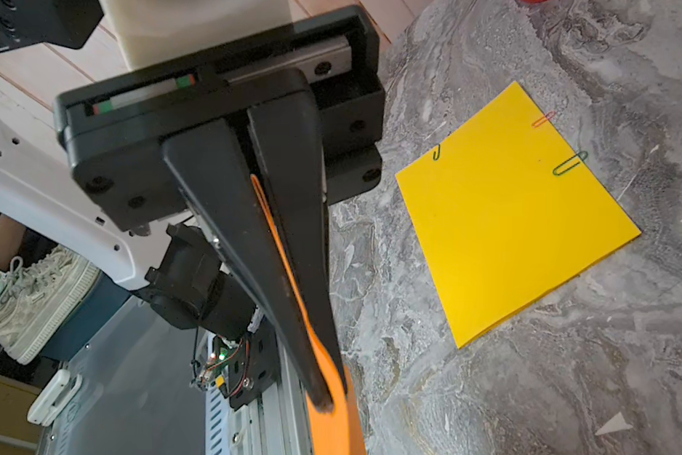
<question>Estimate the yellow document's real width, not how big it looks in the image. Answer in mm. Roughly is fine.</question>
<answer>153</answer>
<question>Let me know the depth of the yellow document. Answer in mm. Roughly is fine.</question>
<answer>403</answer>
